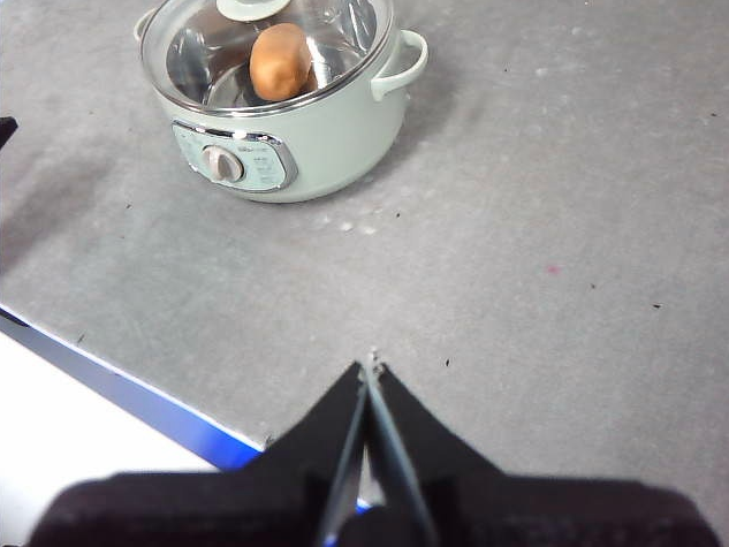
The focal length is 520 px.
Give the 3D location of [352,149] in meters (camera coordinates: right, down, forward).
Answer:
(-0.011, -0.118, 0.490)

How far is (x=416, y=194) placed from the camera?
535 millimetres

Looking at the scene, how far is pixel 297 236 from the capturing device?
52.9cm

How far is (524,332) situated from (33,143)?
616 mm

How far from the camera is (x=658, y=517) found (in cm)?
5.4

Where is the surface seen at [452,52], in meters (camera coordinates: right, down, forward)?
(0.107, -0.270, 0.633)

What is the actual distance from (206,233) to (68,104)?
12.02 inches

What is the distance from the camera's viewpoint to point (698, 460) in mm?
379

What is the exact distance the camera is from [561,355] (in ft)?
1.414

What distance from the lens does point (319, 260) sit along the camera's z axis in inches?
20.10

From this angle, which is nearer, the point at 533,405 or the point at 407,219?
the point at 533,405

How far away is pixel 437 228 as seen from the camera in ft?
1.675

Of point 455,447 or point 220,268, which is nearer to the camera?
point 455,447

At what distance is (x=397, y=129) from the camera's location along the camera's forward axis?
21.24 inches

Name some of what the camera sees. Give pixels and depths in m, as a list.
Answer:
- pot (285, 126): 0.442 m
- orange-brown potato (280, 61): 0.516 m
- lid (324, 32): 0.561 m

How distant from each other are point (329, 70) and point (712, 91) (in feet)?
1.343

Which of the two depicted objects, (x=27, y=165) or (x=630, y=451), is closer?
(x=630, y=451)

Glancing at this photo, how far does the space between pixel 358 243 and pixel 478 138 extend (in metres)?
0.180
